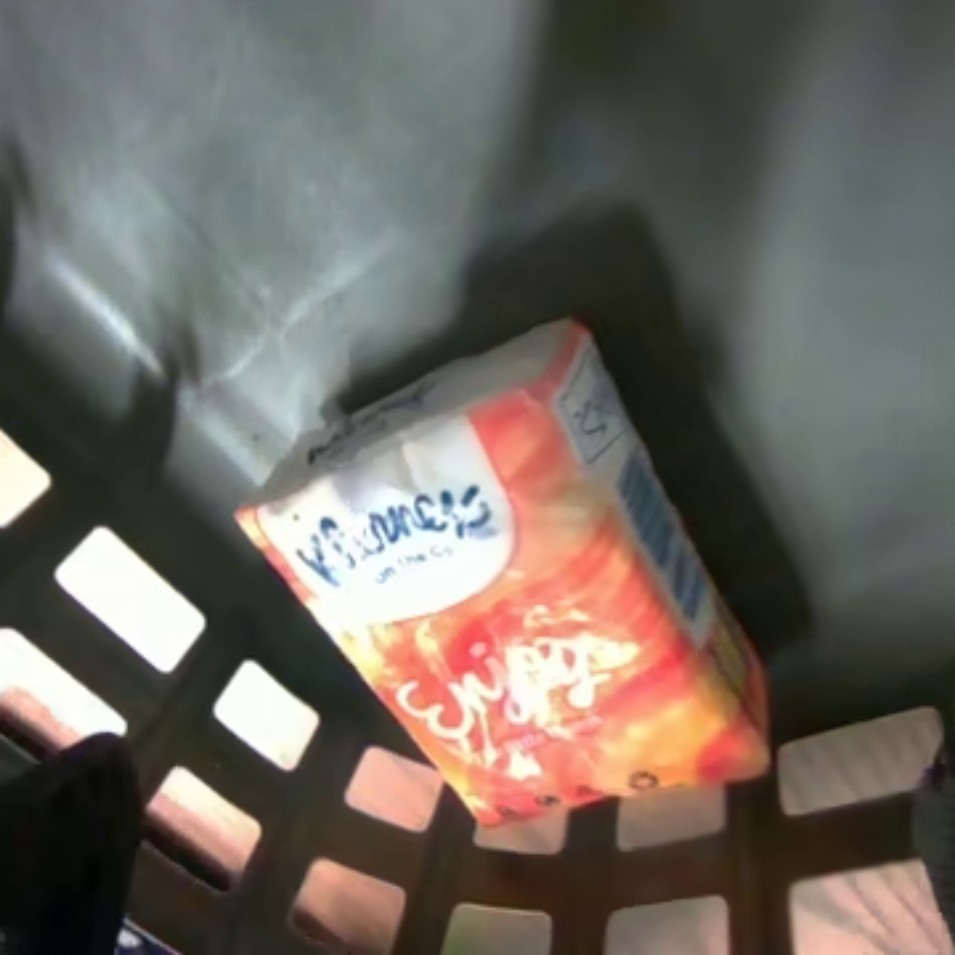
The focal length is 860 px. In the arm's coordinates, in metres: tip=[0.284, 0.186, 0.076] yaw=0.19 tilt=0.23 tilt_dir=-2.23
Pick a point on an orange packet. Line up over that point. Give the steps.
Orange packet: at (505, 598)
Spot straight below the gripper: (551, 608)
Error right in the image ≈ -0.007 m
Error up in the image ≈ 0.000 m
Image right, in the arm's axes = (cos(yaw), sin(yaw)) = (cos(0.19), sin(0.19)) = (0.982, 0.189)
Image up, in the arm's axes = (-sin(yaw), cos(yaw)) = (-0.189, 0.982)
Move = error right * image right + error up * image up = -0.007 * (0.982, 0.189) + 0.000 * (-0.189, 0.982) = (-0.007, -0.001) m
Goal = tip + move = (0.284, 0.186) + (-0.007, -0.001) = (0.277, 0.185) m
Length of the move = sqrt((-0.007)^2 + (-0.001)^2) = 0.007 m
Lined up before the move (within 0.02 m)? 0.007 < 0.02, so yes
